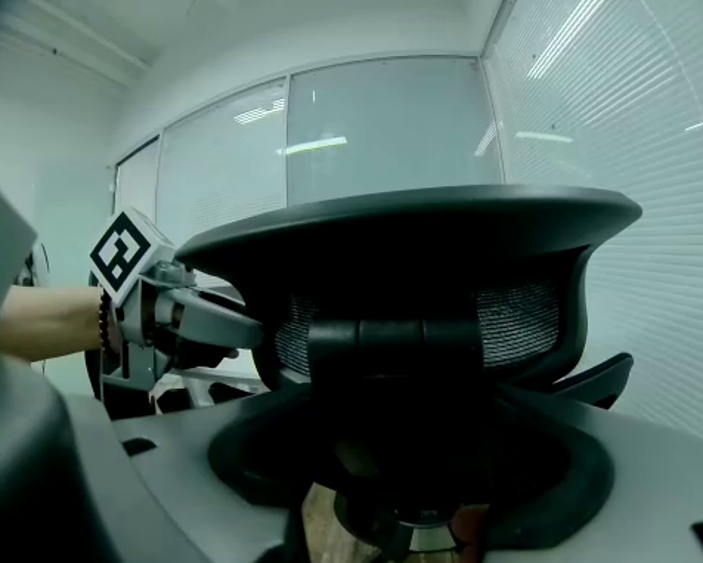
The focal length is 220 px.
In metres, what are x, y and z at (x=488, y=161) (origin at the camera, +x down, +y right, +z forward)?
(-0.682, 0.739, 0.994)

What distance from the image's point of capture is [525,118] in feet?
2.186

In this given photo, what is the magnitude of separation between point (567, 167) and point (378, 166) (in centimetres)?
91.3

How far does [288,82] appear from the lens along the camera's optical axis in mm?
1195

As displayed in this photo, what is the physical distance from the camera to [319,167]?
1.213 meters

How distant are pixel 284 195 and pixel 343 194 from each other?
14.18 inches

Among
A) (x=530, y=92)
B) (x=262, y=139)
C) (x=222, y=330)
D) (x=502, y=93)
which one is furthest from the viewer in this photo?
(x=262, y=139)

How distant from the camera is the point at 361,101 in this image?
111.5cm

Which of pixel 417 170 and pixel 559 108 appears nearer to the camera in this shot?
pixel 559 108

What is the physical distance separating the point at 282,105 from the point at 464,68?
3.894 ft

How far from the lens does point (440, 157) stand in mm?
1054

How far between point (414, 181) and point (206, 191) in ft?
4.579

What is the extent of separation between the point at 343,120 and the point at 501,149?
3.080 ft

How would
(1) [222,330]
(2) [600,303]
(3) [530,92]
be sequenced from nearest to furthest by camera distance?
1. (1) [222,330]
2. (2) [600,303]
3. (3) [530,92]

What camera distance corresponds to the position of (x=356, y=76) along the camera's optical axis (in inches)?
43.35

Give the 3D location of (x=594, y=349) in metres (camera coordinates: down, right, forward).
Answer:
(0.237, 0.760, 0.438)

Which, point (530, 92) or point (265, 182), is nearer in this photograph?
point (530, 92)

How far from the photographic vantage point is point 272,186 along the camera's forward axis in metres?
1.288

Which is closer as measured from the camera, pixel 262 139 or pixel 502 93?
pixel 502 93

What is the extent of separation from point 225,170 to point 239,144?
199mm

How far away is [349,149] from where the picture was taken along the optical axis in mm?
1164

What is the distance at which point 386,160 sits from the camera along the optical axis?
3.689 feet

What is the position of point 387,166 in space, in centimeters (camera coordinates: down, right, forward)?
(-63.5, 17.9, 112.6)
